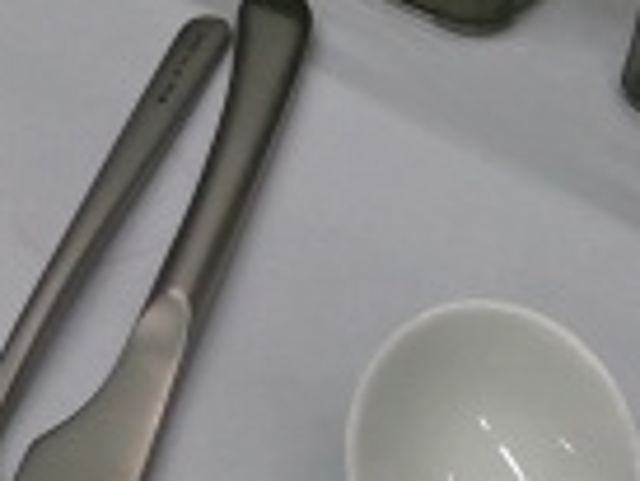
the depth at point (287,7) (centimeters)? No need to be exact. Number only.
25
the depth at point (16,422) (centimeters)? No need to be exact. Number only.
17
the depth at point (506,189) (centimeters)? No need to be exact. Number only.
21
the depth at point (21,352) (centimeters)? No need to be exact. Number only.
18
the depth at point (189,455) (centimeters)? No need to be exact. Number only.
17
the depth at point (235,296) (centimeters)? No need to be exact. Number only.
19
